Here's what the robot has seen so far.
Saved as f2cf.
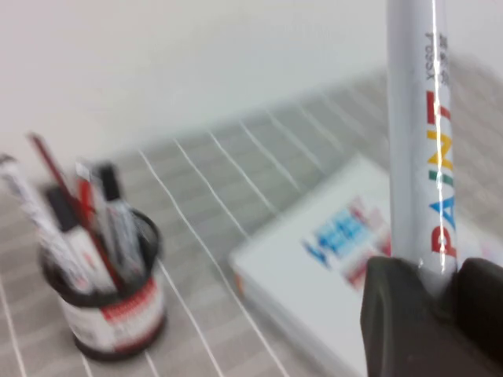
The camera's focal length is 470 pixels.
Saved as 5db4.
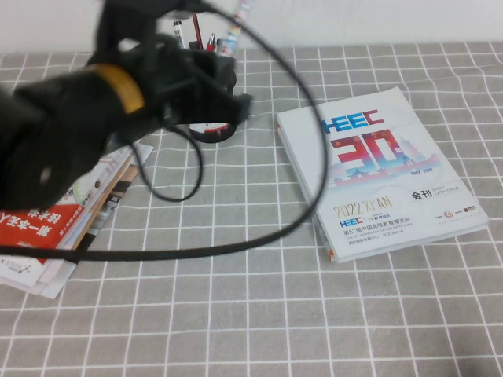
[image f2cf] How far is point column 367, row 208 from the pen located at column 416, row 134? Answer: 0.416 m
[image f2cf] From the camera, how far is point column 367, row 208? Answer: 0.518 m
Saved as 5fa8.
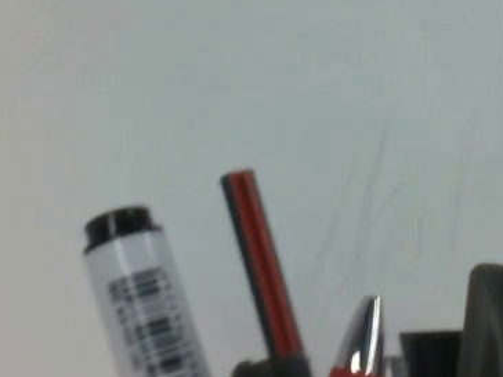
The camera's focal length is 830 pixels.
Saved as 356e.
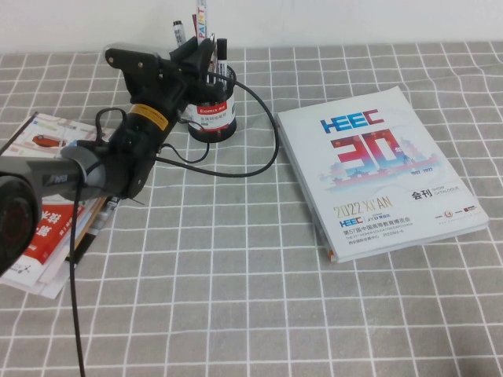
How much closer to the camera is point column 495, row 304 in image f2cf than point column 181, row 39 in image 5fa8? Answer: 0.225 m
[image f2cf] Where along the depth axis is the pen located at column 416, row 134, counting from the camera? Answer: 0.113 m
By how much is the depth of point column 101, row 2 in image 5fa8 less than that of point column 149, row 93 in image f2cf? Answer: 0.253 m
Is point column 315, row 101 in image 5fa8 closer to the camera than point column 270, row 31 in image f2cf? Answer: Yep
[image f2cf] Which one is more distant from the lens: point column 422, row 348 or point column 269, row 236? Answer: Point column 269, row 236
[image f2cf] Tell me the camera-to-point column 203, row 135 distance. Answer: 0.652 m
